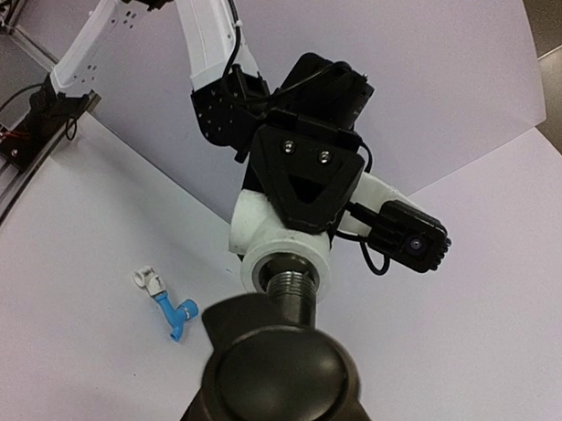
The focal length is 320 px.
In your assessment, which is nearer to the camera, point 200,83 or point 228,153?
point 200,83

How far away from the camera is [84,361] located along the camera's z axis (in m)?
0.389

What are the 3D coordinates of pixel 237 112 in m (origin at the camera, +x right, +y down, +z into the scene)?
(-0.038, -0.086, 0.266)

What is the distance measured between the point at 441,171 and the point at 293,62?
1.708 ft

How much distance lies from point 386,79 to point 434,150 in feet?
0.842

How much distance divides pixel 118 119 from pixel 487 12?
2.916 feet

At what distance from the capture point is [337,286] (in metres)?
0.868

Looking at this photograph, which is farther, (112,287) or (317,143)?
(112,287)

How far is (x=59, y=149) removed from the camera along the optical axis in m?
0.515

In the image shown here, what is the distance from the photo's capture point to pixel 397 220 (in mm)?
196

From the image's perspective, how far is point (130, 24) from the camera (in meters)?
0.351

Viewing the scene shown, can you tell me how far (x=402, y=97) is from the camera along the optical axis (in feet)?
2.163

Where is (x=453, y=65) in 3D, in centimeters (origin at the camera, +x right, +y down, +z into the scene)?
(39.6, -33.1, 59.4)

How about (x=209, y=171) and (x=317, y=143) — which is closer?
(x=317, y=143)

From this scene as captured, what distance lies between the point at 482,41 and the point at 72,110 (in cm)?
84.8

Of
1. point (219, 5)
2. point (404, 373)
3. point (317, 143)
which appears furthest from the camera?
point (404, 373)

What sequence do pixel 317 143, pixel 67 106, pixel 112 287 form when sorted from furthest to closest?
pixel 112 287 → pixel 67 106 → pixel 317 143

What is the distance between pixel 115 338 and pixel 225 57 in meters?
0.468

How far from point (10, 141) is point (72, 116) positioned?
129mm

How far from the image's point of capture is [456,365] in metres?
0.545

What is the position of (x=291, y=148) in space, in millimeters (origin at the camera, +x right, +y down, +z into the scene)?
(6, -34, 171)

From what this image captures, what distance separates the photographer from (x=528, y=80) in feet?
1.953

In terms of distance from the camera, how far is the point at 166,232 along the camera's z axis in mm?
682
